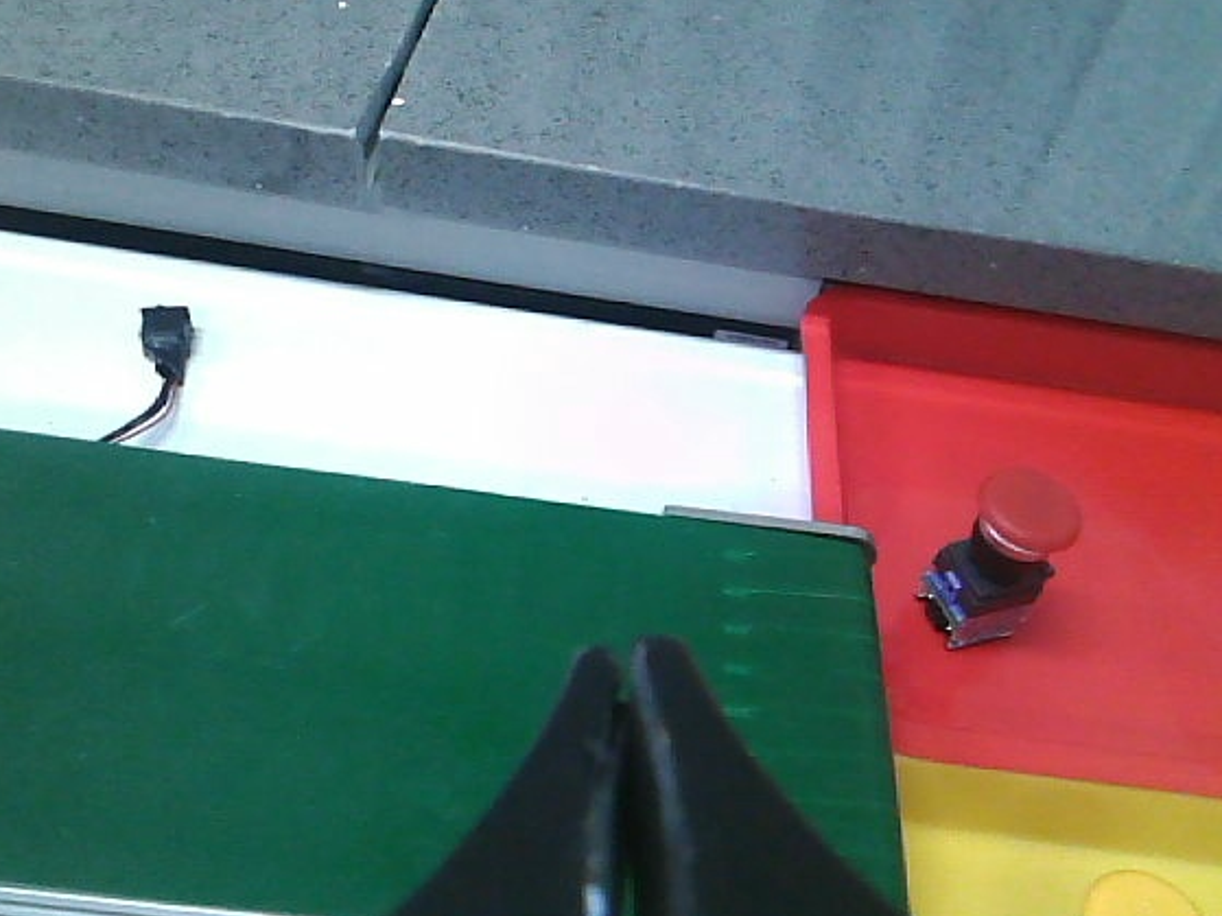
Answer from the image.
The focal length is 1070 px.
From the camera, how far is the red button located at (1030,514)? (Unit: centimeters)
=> 39.8
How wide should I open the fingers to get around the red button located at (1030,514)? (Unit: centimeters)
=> 3.6
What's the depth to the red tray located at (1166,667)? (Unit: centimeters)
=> 45.1
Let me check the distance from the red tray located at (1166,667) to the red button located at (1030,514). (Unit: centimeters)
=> 11.4
